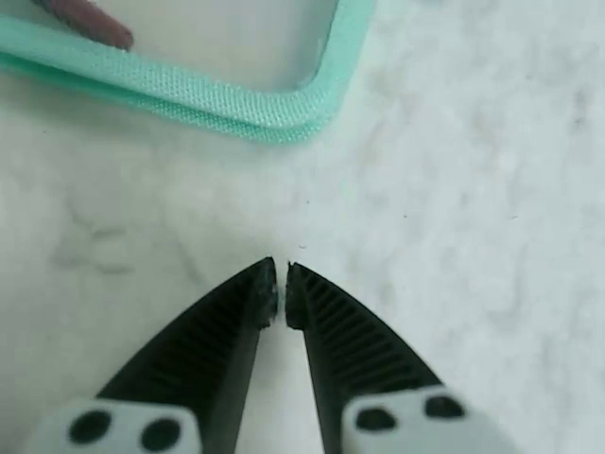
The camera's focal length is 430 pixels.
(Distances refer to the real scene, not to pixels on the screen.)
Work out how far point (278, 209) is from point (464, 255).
7.8 cm
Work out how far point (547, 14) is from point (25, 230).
22.4 cm
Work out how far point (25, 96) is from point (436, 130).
16.0 cm
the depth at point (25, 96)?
15.9 cm
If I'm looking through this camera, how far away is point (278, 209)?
16.9 cm
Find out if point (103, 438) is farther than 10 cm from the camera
no
